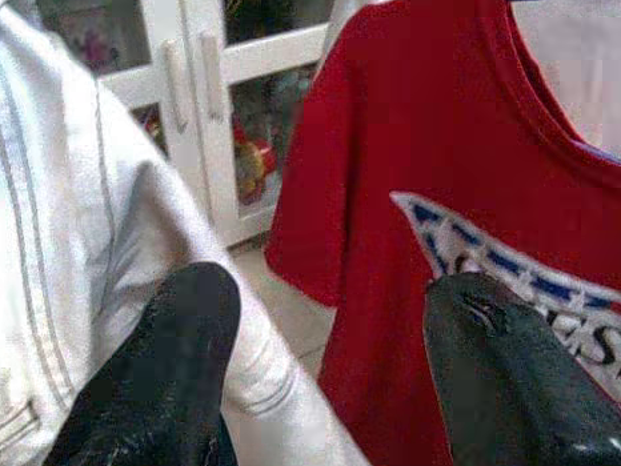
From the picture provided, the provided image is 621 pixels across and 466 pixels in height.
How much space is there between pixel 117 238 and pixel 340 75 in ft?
0.706

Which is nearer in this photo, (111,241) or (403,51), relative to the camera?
(111,241)

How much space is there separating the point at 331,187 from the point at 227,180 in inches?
26.44

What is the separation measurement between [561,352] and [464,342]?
0.044 ft

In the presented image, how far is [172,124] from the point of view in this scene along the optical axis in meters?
0.931

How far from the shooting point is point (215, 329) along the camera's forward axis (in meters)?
0.086

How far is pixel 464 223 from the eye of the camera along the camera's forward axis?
1.218 feet

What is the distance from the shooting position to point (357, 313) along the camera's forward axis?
464mm

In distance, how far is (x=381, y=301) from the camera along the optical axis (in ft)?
1.478

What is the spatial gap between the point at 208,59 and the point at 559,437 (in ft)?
2.946

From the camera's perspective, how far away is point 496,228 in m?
0.356

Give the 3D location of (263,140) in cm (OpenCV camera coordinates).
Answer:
(-9.4, -18.4, 108.4)

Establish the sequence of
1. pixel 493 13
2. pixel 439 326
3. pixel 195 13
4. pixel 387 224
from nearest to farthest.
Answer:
pixel 439 326
pixel 493 13
pixel 387 224
pixel 195 13

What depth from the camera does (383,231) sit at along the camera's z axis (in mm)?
419

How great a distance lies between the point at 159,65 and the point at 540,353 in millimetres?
883

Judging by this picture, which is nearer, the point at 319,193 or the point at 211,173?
the point at 319,193

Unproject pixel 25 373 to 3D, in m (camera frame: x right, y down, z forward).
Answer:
(-0.102, 0.051, 0.188)

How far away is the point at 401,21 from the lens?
13.10 inches

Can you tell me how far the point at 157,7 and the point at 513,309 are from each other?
86.1 centimetres

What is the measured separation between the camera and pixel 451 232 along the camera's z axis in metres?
0.381

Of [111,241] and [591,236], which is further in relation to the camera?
[591,236]

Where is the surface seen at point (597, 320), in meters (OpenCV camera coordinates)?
(0.179, 0.055, 0.343)

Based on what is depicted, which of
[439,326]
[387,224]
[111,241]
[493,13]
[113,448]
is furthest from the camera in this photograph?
[387,224]
